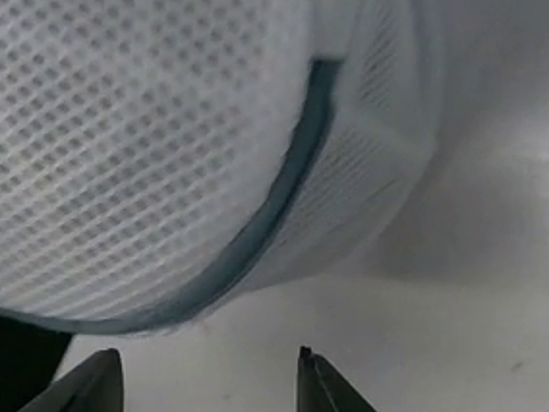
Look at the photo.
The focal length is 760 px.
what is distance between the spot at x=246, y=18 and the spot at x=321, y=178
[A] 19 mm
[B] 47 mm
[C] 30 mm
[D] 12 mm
B

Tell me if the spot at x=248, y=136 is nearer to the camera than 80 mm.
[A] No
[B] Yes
A

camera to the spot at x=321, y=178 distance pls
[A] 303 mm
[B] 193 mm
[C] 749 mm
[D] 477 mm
B

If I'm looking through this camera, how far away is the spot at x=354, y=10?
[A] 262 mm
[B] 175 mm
B

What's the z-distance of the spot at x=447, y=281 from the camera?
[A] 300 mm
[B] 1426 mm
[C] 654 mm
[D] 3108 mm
A

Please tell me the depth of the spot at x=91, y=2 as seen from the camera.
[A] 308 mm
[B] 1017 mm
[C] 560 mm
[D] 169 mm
D

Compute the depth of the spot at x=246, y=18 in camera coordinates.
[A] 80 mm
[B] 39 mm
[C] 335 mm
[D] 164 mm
D

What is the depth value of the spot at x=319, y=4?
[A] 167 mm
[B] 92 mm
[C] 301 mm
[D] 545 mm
A

